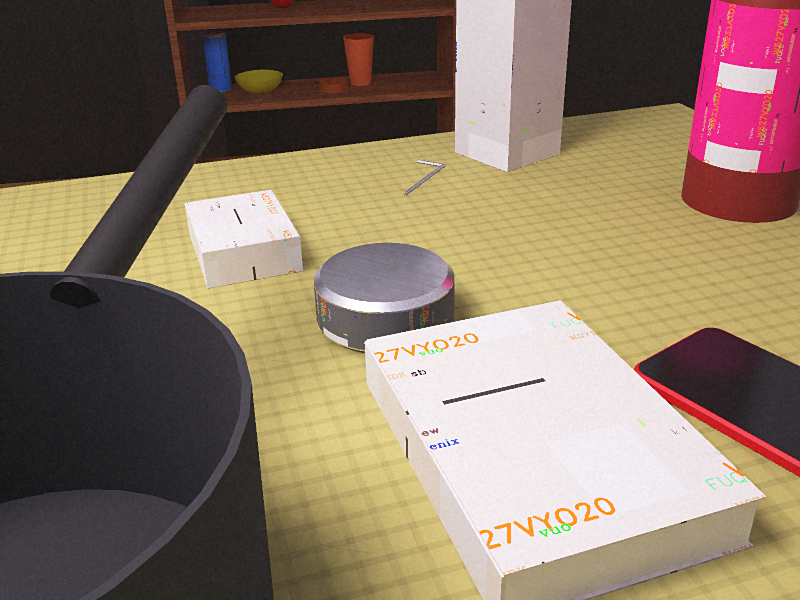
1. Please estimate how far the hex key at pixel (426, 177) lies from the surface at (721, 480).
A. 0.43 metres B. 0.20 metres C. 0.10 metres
A
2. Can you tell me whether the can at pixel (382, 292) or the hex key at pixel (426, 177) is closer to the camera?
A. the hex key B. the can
B
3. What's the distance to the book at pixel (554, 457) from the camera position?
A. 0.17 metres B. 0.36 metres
B
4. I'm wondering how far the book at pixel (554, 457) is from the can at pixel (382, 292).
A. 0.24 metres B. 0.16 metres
B
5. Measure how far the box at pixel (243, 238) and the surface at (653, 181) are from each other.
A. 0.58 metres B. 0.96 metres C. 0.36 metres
C
